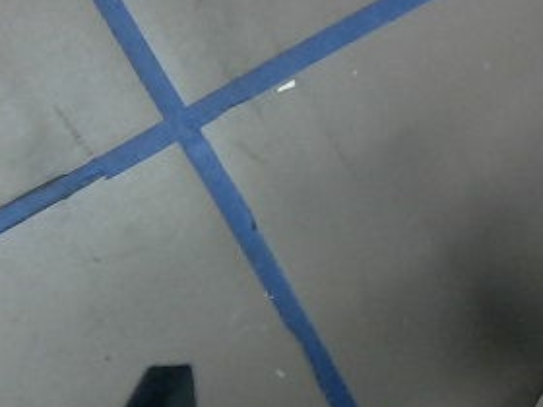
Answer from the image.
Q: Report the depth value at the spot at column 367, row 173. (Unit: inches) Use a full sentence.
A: The spot at column 367, row 173 lies at roughly 14.3 inches from the camera.
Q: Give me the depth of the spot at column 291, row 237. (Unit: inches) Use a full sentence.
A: Seen from the camera, the spot at column 291, row 237 lies at a depth of 14.4 inches.
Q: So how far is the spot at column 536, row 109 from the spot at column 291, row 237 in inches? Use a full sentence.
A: The Euclidean distance from the spot at column 536, row 109 to the spot at column 291, row 237 measures 4.5 inches.
